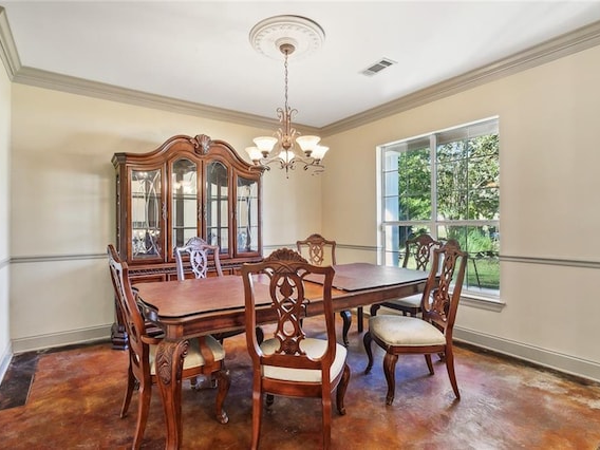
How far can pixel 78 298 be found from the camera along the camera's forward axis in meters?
3.30

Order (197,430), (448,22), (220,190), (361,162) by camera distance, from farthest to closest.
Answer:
1. (361,162)
2. (220,190)
3. (448,22)
4. (197,430)

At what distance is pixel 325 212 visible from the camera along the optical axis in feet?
16.8

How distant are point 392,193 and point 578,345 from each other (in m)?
2.31

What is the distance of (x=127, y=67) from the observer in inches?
118

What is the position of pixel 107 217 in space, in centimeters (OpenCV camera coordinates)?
(-203, -8, 344)

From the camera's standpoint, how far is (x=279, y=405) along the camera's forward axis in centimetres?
224

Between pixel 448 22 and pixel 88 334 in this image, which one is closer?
pixel 448 22

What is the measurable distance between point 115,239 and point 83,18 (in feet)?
6.64

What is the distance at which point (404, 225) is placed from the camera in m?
4.10

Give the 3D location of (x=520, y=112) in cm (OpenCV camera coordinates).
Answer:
(192, -98, 299)

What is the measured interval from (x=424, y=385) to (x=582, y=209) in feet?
5.94

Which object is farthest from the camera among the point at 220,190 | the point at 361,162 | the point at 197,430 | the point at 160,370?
the point at 361,162

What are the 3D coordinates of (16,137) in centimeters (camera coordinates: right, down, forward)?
(-262, -80, 299)

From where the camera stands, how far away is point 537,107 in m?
2.89

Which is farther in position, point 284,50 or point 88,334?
point 88,334

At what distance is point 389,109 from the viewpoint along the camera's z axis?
4.09 metres

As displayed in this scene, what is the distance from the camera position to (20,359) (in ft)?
9.37

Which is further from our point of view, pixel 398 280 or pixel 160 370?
pixel 398 280

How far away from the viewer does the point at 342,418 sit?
2.08 meters

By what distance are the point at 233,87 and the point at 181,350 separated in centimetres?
277

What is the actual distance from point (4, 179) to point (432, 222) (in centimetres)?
412

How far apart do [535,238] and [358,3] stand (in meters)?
2.35
